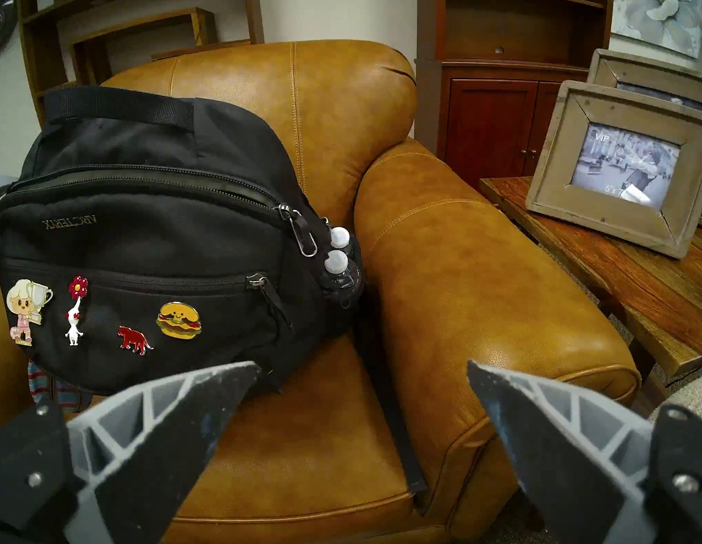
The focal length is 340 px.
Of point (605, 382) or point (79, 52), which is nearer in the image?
point (605, 382)

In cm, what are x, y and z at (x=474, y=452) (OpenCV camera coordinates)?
(12.3, 18.1, 31.4)

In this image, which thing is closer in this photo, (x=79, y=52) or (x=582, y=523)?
(x=582, y=523)

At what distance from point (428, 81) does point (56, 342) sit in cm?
161.4

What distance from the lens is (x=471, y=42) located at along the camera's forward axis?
155.3cm

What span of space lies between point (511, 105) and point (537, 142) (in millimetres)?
238

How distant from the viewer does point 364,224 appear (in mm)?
657

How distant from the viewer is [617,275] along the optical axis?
17.91 inches

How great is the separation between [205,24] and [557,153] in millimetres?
1493

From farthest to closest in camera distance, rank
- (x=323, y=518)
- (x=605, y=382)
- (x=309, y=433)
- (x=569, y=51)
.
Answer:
(x=569, y=51), (x=309, y=433), (x=323, y=518), (x=605, y=382)

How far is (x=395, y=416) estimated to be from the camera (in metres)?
0.421

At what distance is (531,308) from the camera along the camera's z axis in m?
0.334

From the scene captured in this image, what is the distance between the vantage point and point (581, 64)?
151.0 centimetres

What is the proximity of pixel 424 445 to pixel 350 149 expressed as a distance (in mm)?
629

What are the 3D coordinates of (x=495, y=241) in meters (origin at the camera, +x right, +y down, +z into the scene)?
(0.196, -0.043, 0.443)

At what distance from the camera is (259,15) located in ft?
4.301

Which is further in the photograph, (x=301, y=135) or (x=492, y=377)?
(x=301, y=135)

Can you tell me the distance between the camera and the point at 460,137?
1.444 meters

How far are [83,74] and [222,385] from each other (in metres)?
1.888

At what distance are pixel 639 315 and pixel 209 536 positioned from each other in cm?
60.8

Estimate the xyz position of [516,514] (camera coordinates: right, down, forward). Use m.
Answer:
(0.388, 0.570, 0.684)

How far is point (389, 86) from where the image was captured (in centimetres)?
76.2

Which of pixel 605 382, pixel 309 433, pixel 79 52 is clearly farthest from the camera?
pixel 79 52
